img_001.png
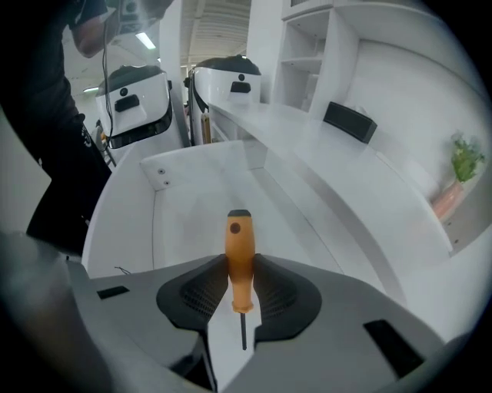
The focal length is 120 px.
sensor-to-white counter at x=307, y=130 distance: 23 centimeters
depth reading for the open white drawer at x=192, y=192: 24 centimeters
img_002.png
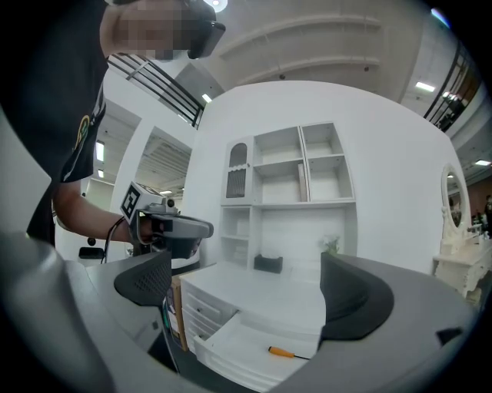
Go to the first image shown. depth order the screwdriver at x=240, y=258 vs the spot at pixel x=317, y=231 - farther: the spot at pixel x=317, y=231
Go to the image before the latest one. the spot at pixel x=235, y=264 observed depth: 10 centimeters
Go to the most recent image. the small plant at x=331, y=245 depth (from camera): 65 centimeters
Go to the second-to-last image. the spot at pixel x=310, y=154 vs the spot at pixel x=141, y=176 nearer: the spot at pixel x=310, y=154
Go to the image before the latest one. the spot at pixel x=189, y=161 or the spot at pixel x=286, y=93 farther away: the spot at pixel x=286, y=93
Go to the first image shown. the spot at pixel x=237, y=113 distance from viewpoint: 26 centimeters
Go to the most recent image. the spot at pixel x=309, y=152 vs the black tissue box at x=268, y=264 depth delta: 17 centimeters
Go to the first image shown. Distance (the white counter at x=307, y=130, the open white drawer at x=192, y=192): 30 centimeters
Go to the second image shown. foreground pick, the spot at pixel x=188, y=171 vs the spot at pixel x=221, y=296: the spot at pixel x=221, y=296
